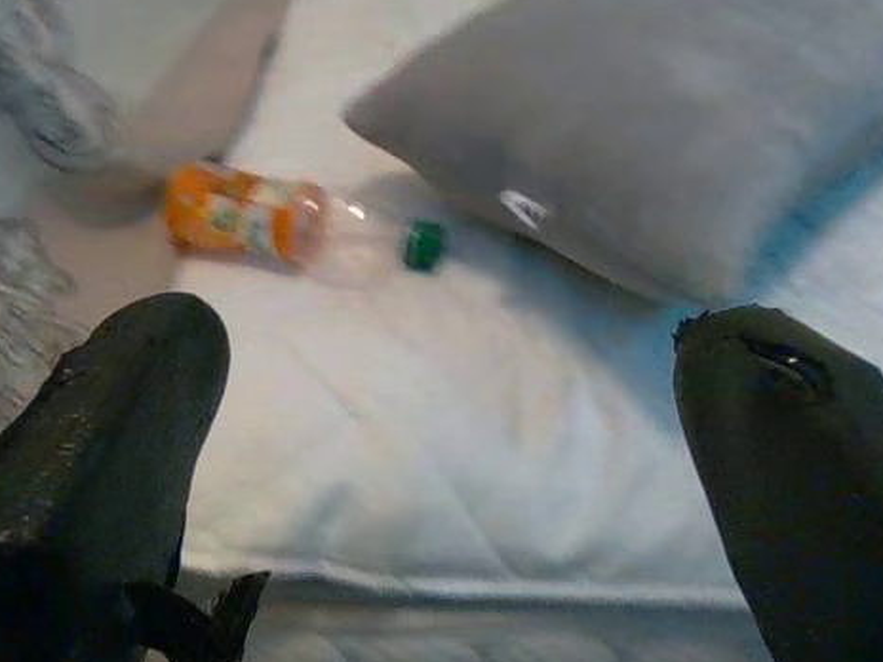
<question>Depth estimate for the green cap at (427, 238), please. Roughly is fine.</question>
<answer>0.47 metres</answer>
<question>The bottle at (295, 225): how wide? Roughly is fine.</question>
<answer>0.06 metres</answer>
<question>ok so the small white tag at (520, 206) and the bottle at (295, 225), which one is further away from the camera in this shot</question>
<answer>The bottle</answer>
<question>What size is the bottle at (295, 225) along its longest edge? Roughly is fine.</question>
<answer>0.18 metres</answer>
